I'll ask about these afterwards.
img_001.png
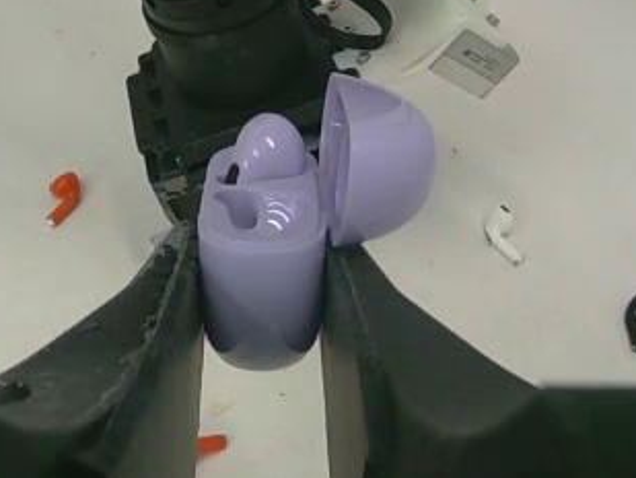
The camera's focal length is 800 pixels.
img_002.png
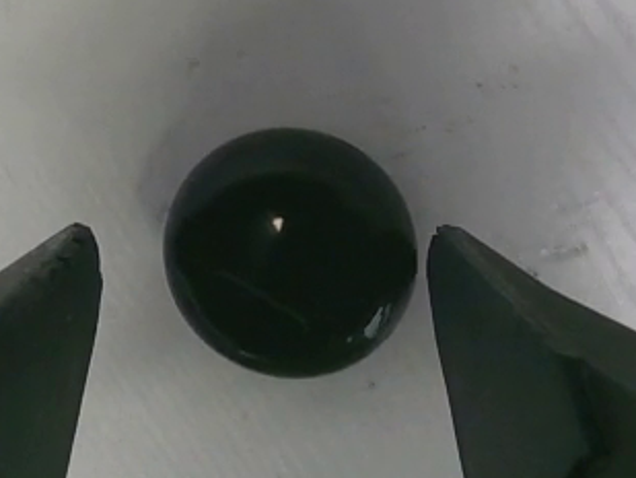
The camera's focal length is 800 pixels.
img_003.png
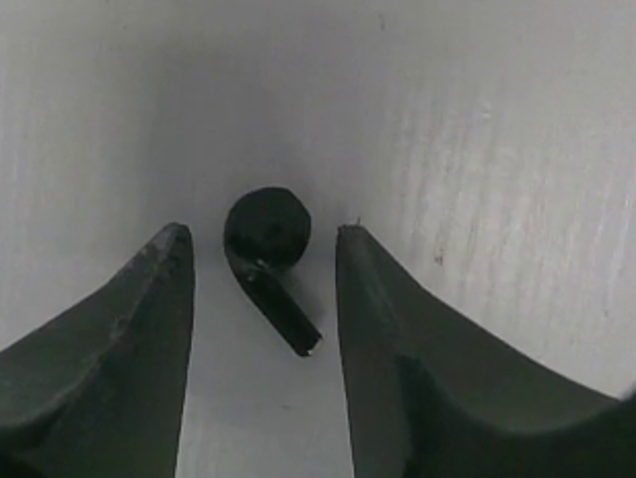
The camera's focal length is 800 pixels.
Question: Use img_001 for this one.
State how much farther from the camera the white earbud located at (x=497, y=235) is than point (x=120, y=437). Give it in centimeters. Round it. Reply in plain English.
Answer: The range offset of the white earbud located at (x=497, y=235) beyond point (x=120, y=437) is 36 cm.

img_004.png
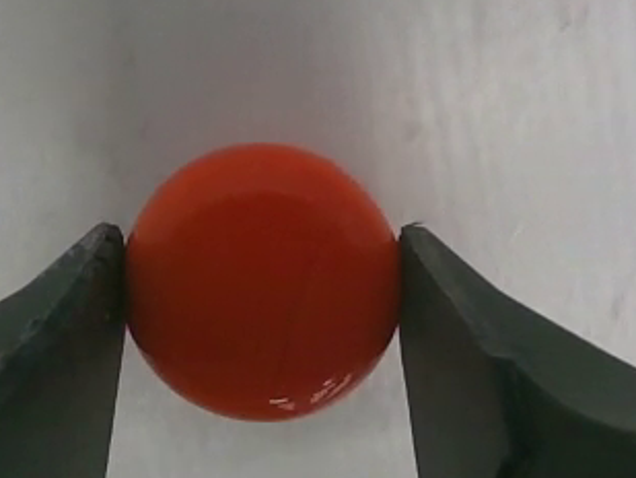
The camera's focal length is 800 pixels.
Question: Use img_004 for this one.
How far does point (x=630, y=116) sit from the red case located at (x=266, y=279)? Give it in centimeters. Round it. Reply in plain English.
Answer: The real-world distance between the red case located at (x=266, y=279) and point (x=630, y=116) is approximately 9 cm.

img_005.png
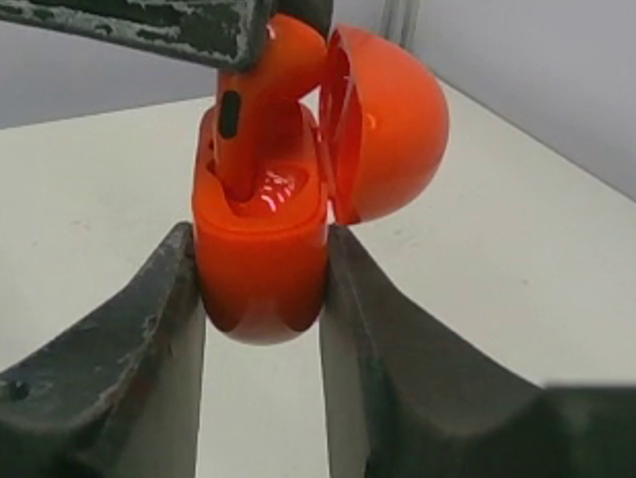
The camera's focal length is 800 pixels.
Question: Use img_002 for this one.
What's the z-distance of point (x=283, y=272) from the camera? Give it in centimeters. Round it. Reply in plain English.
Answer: From where the picture was taken, point (x=283, y=272) is about 15 cm away.

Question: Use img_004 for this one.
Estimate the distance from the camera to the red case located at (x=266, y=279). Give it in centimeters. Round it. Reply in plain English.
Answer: The estimated depth of the red case located at (x=266, y=279) from the camera is 13 cm.

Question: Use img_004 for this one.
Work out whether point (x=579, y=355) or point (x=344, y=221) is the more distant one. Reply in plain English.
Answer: Of point (x=579, y=355) and point (x=344, y=221), the one farther from the camera is point (x=344, y=221).

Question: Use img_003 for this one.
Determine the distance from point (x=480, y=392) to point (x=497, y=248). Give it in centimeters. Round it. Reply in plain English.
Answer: The segment joining point (x=480, y=392) and point (x=497, y=248) has a length of 8 cm.

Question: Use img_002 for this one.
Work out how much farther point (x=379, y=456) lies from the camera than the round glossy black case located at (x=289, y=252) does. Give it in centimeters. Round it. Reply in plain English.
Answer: Along the optical axis, point (x=379, y=456) is offset behind the round glossy black case located at (x=289, y=252) by 3 cm.

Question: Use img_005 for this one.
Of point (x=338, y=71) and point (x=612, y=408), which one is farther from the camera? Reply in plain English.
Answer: Of the pair point (x=612, y=408) and point (x=338, y=71), the one farther out is point (x=338, y=71).

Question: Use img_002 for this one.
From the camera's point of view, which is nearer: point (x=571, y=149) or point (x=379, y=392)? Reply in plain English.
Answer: Depth-wise, of point (x=571, y=149) and point (x=379, y=392), the nearer is point (x=571, y=149).

